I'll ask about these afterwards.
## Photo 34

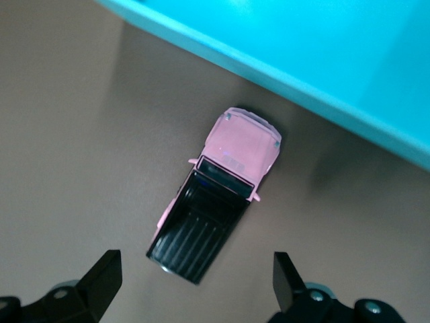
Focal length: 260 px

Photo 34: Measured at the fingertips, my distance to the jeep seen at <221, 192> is 4.4 centimetres.
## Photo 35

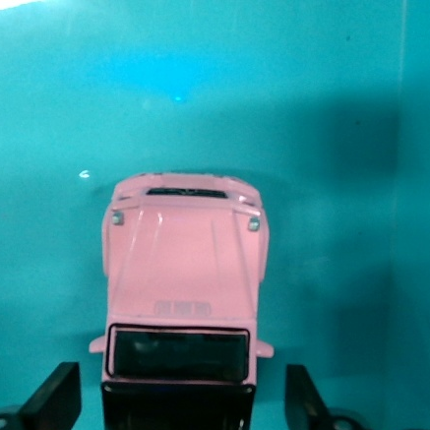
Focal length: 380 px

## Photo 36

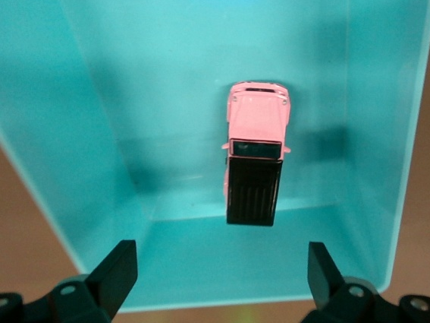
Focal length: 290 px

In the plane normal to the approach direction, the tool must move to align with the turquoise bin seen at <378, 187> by 11.0 centimetres right and 2.0 centimetres up.
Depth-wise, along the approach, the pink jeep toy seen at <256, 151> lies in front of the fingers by 7.9 centimetres.
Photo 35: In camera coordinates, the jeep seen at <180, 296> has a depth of 10.9 centimetres.
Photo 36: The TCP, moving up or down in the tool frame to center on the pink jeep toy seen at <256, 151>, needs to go 4.3 centimetres up.
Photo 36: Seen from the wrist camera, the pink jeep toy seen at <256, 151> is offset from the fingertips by 2.1 centimetres right.
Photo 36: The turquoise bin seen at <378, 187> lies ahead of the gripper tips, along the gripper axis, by 5.3 centimetres.
